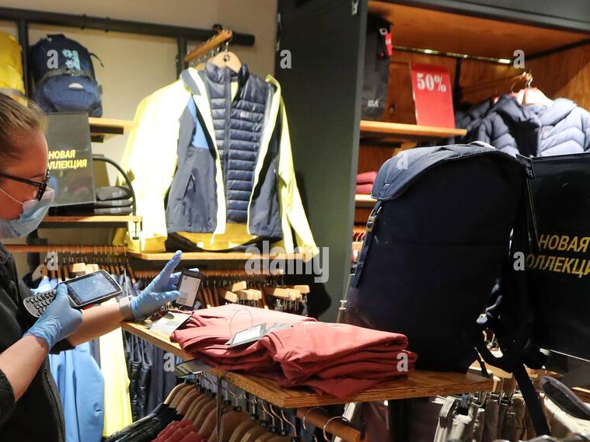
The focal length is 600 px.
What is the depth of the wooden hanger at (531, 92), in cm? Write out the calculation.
Opposite edges: (521, 73), (549, 107)
Real span ≈ 22.5 cm
Span in pixels = sqrt((549 - 521)^2 + (107 - 73)^2) = 44 px
Distance from the camera = focal length * real span / span in pixels = 600 * 22.5 / 44 = 306.8 cm
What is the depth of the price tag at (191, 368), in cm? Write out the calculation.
Opposite edges: (174, 373), (208, 365)
Real span ≈ 7.7 cm
Span in pixels = sqrt((208 - 174)^2 + (373 - 365)^2) = 35 px
Distance from the camera = focal length * real span / span in pixels = 600 * 7.7 / 35 = 132.0 cm
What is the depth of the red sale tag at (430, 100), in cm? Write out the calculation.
Opposite edges: (429, 64), (435, 127)
Real span ≈ 33.1 cm
Span in pixels = sqrt((435 - 429)^2 + (127 - 64)^2) = 63 px
Distance from the camera = focal length * real span / span in pixels = 600 * 33.1 / 63 = 315.2 cm
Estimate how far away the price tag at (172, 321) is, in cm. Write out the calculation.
Opposite edges: (149, 328), (191, 313)
Real span ≈ 11.7 cm
Span in pixels = sqrt((191 - 149)^2 + (328 - 313)^2) = 45 px
Distance from the camera = focal length * real span / span in pixels = 600 * 11.7 / 45 = 156.0 cm
